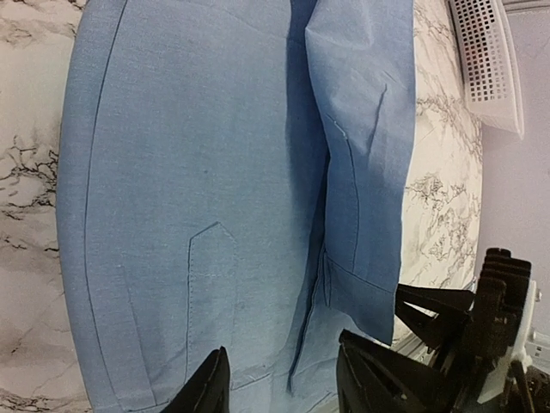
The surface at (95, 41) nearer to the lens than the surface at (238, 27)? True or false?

true

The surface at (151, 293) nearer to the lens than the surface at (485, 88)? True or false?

true

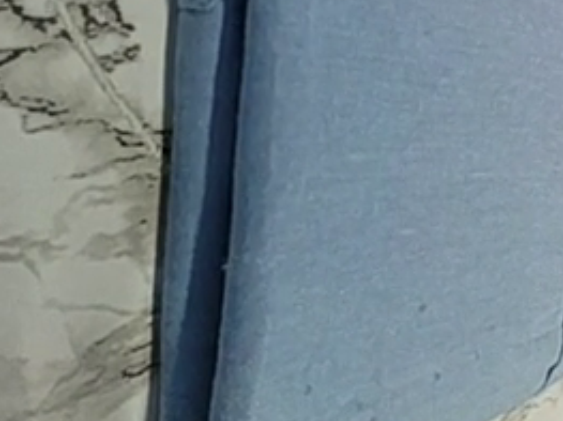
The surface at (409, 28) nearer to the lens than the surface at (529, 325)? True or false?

true

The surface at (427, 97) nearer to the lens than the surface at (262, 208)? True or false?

false

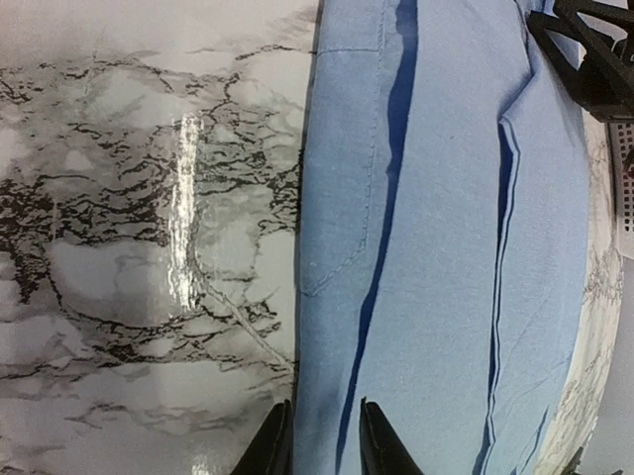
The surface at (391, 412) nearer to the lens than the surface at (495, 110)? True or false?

true

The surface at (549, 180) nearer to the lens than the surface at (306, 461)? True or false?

false

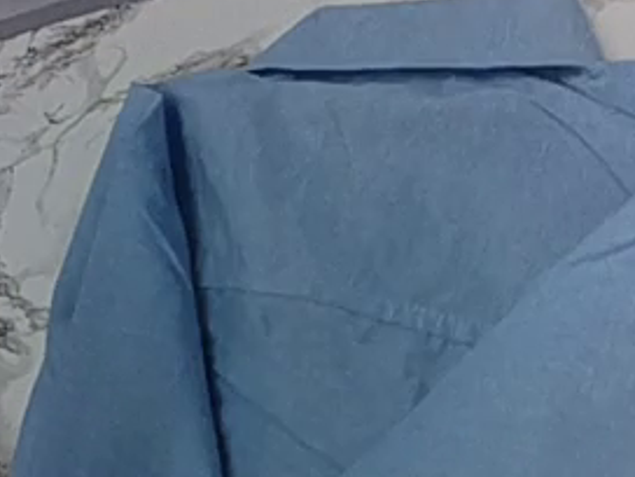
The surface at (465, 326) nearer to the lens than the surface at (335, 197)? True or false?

true

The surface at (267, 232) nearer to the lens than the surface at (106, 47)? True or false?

true

